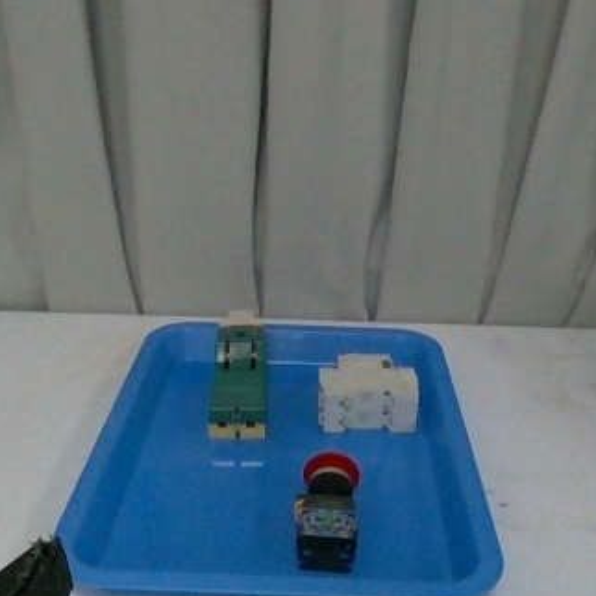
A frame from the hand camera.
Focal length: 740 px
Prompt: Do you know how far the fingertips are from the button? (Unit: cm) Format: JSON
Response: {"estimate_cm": 35.0}

